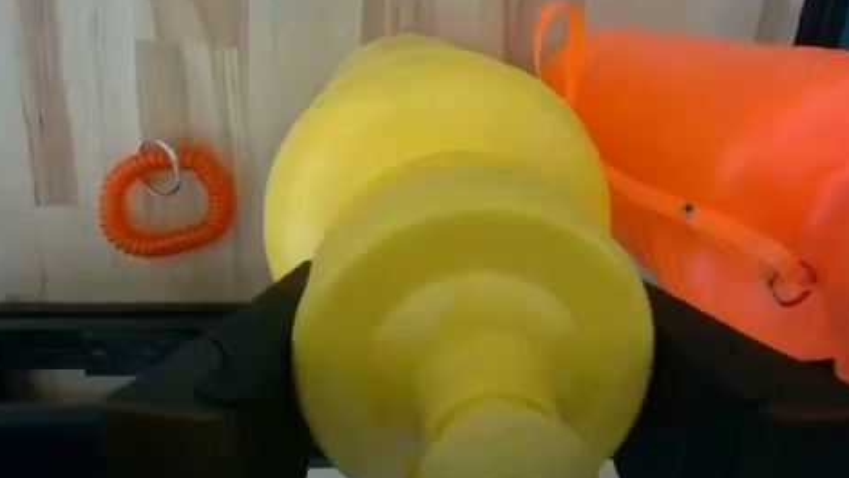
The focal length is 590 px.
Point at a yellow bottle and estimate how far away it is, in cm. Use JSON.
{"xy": [475, 330], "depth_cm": 6.7}
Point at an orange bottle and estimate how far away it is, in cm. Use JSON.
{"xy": [788, 152], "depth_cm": 11.8}
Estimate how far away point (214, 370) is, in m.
0.065
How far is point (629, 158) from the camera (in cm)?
14.9
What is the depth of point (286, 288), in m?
0.091
